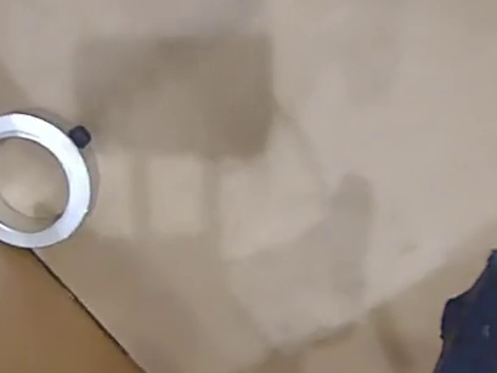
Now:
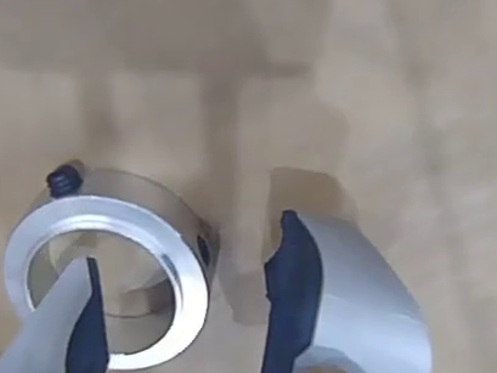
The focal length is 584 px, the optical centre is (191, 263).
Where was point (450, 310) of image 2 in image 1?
[393, 148]
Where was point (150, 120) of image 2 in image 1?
[165, 62]
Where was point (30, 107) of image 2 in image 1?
[90, 73]
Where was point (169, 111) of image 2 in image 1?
[175, 52]
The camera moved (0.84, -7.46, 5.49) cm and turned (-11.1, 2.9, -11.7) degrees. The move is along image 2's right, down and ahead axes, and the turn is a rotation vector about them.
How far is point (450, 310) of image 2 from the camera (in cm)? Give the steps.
Match in image 1: (393, 148)
Lens distortion: too large to triangulate
Depth ~ 13.8 cm
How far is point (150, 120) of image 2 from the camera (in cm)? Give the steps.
Match in image 1: (165, 62)
Lens distortion: small
With the camera's turn undone = (165, 62) rotated by (11.1, -2.9, 11.7) degrees = (189, -80)
Parallax in y = -80 - 120 = -200 px
Pixels from centre = -80 - 263 = -343 px
Depth = (focal length * move down - pixels from centre * move ahead) / parallax = (584 * (-7.46) - (-343) * 5.49) / (-200) = (-4356.64 - (-1883.07)) / (-200) = -2473.57 / (-200) = 12.4 cm
